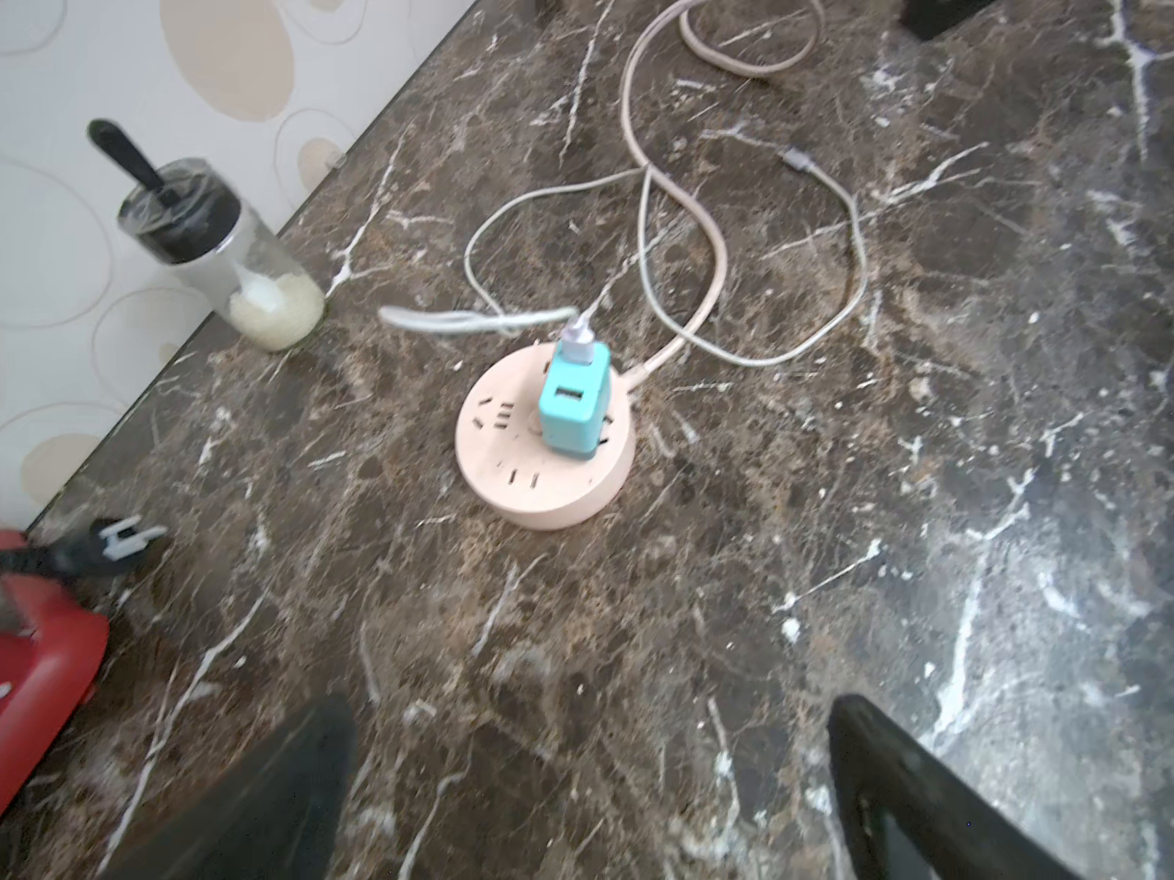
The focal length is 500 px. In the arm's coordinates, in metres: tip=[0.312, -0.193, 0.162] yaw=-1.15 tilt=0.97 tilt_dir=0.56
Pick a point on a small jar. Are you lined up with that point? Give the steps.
Small jar: at (208, 236)
Spot straight below the gripper: (656, 716)
Offset right in the image ~ -0.248 m
Offset up in the image ~ 0.246 m
Image right, in the arm's axes = (cos(yaw), sin(yaw)) = (cos(-1.15), sin(-1.15)) = (0.408, -0.913)
Image up, in the arm's axes = (-sin(yaw), cos(yaw)) = (0.913, 0.408)
Move = offset right * image right + offset up * image up = -0.248 * (0.408, -0.913) + 0.246 * (0.913, 0.408) = (0.123, 0.327) m
New position = tip + move = (0.312, -0.193) + (0.123, 0.327) = (0.435, 0.134) m
Length of the move = sqrt(0.123**2 + 0.327**2) = 0.349 m
Lined up (within 0.02 m)? 0.349 >= 0.02, so no
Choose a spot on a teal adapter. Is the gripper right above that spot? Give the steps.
Teal adapter: at (575, 395)
Spot straight below the gripper: (656, 716)
Offset right in the image ~ -0.021 m
Offset up in the image ~ 0.119 m
Image right, in the arm's axes = (cos(yaw), sin(yaw)) = (cos(-1.15), sin(-1.15)) = (0.408, -0.913)
Image up, in the arm's axes = (-sin(yaw), cos(yaw)) = (0.913, 0.408)
Move = offset right * image right + offset up * image up = -0.021 * (0.408, -0.913) + 0.119 * (0.913, 0.408) = (0.100, 0.068) m
New position = tip + move = (0.312, -0.193) + (0.100, 0.068) = (0.412, -0.125) m
Length of the move = sqrt(0.100**2 + 0.068**2) = 0.121 m
Lined up (within 0.02 m)? 0.121 >= 0.02, so no
